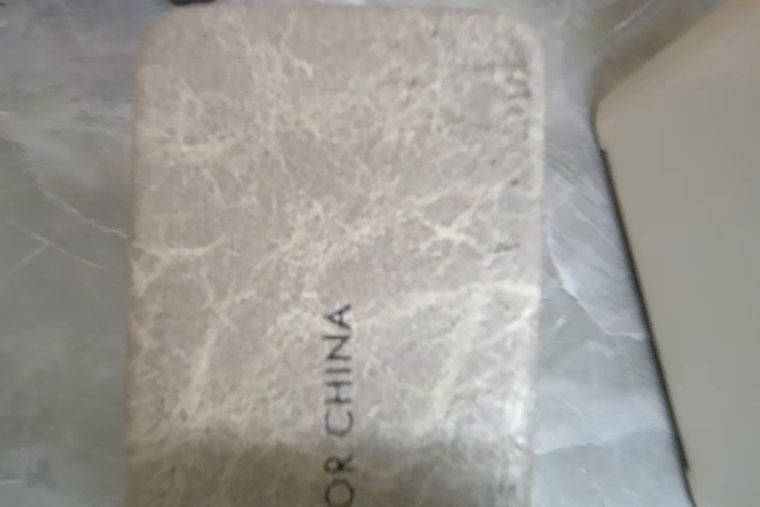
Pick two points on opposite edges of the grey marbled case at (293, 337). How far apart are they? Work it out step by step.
True size ≈ 6.1 cm
Edges: (130, 332), (536, 345)
Size in pixels = sqrt((536 - 130)^2 + (345 - 332)^2) = 406 px
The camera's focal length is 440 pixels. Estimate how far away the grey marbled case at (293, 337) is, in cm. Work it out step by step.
Distance from the camera = focal length * true size / size in pixels = 440 * 6.1 / 406 = 6.6 cm
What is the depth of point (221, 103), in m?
0.068
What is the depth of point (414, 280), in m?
0.065
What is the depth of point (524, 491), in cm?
6.5
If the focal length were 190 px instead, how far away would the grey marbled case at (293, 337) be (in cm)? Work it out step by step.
Distance from the camera = focal length * true size / size in pixels = 190 * 6.1 / 406 = 2.9 cm
